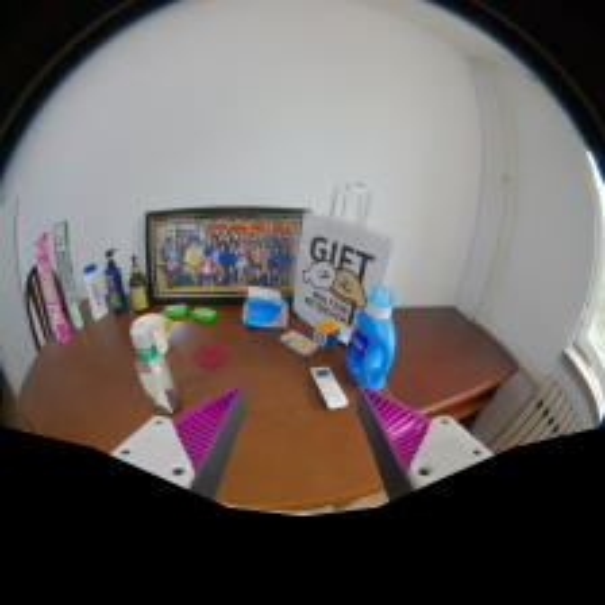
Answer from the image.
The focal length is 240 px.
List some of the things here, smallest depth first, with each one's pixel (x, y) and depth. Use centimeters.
- clear plastic bottle: [152, 371], 34.3 cm
- white remote control: [333, 395], 48.6 cm
- blue detergent bottle: [371, 347], 50.0 cm
- white mug: [160, 328], 52.9 cm
- red round coaster: [209, 355], 58.1 cm
- white gift bag: [341, 260], 62.4 cm
- dark blue pump bottle: [117, 298], 63.7 cm
- puzzle cube: [325, 333], 64.2 cm
- green packet: [171, 311], 70.7 cm
- green packet: [203, 314], 71.2 cm
- blue tissue pack: [268, 311], 71.5 cm
- framed group photo: [193, 255], 75.5 cm

